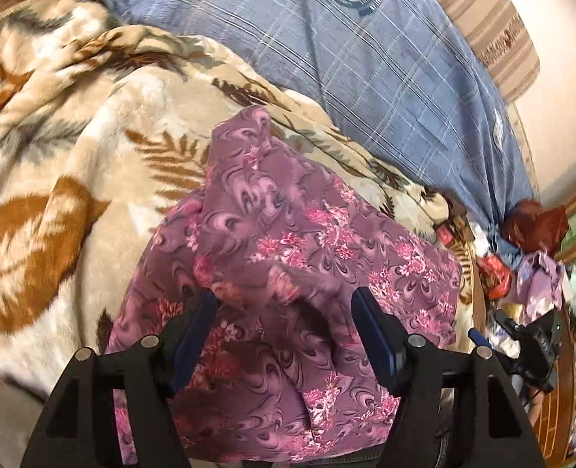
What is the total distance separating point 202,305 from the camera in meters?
0.094

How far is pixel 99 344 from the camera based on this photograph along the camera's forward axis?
118mm

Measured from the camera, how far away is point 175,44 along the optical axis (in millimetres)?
248

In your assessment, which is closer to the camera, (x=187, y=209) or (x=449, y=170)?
(x=187, y=209)

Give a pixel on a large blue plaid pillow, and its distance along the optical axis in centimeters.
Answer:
[377,62], 38.6 centimeters

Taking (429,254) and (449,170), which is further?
(449,170)

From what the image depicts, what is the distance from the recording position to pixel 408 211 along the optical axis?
505 mm

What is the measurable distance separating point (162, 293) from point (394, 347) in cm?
14.3

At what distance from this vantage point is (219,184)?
0.567 feet

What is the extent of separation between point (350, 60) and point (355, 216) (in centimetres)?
33.1

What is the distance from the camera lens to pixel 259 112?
207 millimetres

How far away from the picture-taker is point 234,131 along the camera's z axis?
19.2 cm

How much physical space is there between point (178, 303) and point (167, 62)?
12.14 inches

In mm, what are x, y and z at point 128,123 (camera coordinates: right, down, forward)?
(-147, -100, 178)

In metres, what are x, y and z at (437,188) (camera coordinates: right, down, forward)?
(0.391, -0.115, 0.560)

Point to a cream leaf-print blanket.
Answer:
[52, 187]

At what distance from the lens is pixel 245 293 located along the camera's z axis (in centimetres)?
16.5

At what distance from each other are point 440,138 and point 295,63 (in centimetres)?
38.8

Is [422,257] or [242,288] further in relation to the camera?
[422,257]
